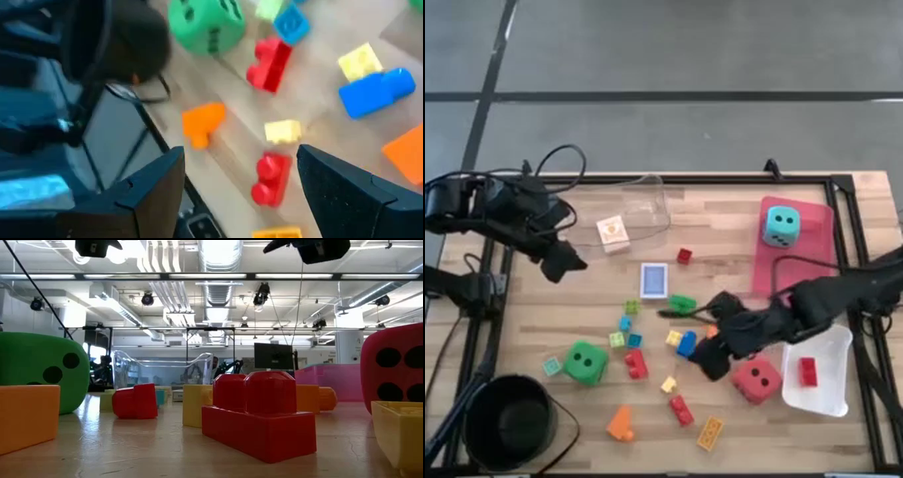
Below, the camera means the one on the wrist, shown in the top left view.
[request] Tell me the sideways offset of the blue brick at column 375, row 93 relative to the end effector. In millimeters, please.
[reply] 131 mm right
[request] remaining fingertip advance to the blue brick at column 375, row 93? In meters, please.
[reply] 0.126 m
